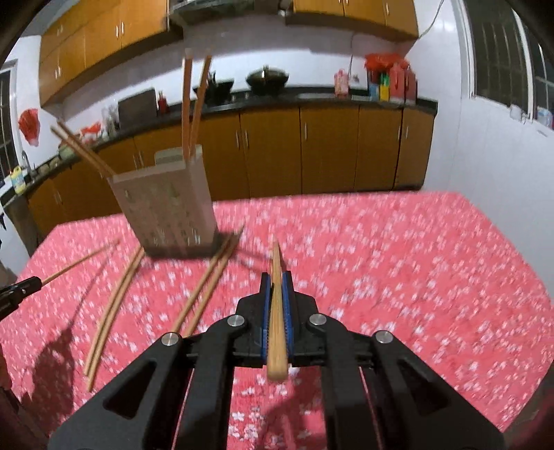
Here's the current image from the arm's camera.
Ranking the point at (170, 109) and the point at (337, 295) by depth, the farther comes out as the point at (170, 109).
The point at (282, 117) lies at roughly one hundred twenty-three centimetres from the camera.
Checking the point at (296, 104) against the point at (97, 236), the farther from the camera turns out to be the point at (296, 104).
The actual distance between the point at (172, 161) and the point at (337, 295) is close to twenty-eight centimetres.
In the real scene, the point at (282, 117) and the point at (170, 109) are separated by one hundred seven centimetres, point to point.
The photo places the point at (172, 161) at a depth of twenty-six centimetres.
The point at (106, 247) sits thirty-two centimetres from the camera.
